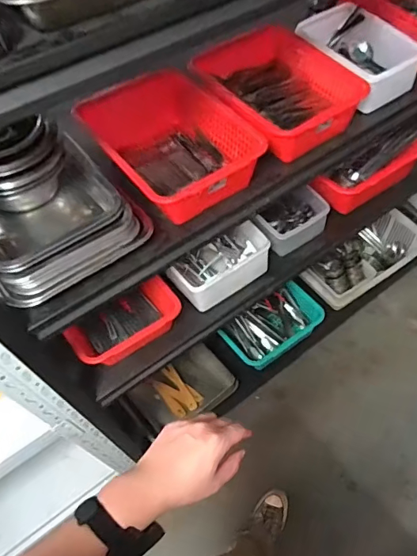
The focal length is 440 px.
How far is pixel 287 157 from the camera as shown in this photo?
0.868 meters

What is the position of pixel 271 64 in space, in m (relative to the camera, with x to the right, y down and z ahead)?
(0.151, -0.448, 1.035)

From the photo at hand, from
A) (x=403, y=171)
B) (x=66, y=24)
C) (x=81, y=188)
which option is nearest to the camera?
(x=66, y=24)

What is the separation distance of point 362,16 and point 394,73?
204mm

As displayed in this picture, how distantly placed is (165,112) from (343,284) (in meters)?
0.913

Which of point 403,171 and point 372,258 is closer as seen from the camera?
point 403,171

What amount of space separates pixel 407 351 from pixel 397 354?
0.124 ft

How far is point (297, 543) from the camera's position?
4.375 feet

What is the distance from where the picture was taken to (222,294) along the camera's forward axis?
3.504 feet

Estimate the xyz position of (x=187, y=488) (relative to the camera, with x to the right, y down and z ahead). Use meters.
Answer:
(-0.021, 0.232, 0.468)

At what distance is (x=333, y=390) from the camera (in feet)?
4.927

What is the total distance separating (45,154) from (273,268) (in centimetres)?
57.6

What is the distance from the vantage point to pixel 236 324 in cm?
156.9

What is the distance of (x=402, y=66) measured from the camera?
0.925m

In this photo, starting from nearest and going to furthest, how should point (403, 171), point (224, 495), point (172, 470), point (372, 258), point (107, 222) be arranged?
point (172, 470), point (107, 222), point (403, 171), point (224, 495), point (372, 258)

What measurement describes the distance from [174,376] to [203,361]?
0.372 ft

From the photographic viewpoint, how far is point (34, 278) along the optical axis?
697 millimetres

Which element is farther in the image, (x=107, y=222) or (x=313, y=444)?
(x=313, y=444)

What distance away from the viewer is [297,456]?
1470 millimetres

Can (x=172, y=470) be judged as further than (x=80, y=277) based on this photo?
No

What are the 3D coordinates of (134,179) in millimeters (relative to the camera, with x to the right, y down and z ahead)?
(-108, -149, 788)

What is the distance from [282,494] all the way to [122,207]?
3.533 ft

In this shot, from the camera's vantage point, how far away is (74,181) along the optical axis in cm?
83.1
